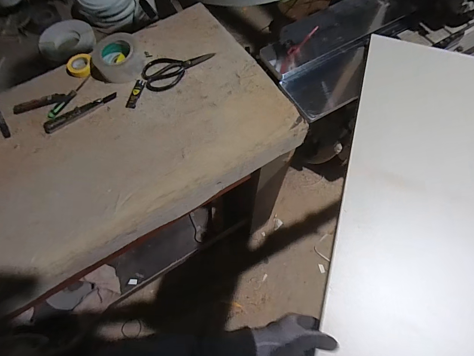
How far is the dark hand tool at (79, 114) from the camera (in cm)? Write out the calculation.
Opposite edges: (44, 129), (116, 93)
True size across the view ~ 19.6 cm
Size in pixels = sqrt((116 - 44)**2 + (129 - 93)**2) = 80 px
Focal length ~ 280 px
Depth = focal length * true size / size in pixels = 280 * 19.6 / 80 = 68.6 cm
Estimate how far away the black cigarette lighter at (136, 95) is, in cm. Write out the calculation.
Opposite edges: (142, 79), (129, 108)
True size across the view ~ 7.8 cm
Size in pixels = sqrt((142 - 129)**2 + (108 - 79)**2) = 32 px
Depth = focal length * true size / size in pixels = 280 * 7.8 / 32 = 68.2 cm
